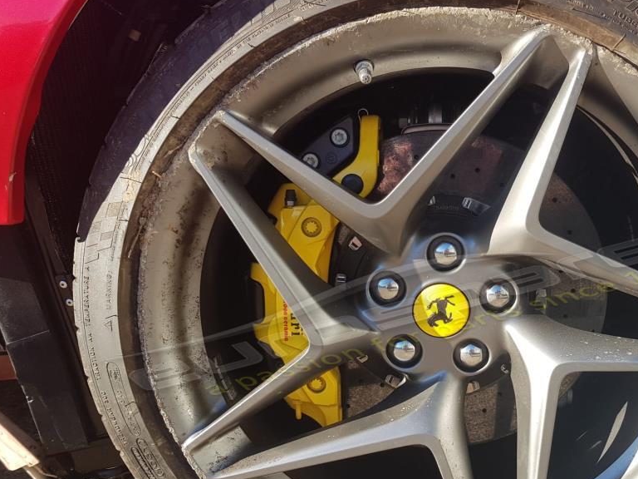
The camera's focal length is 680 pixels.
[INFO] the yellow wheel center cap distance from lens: 62.9 centimetres
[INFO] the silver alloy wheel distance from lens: 61.6 centimetres
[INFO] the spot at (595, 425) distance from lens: 74.8 centimetres
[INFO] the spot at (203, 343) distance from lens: 63.5 centimetres
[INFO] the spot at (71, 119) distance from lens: 64.0 centimetres
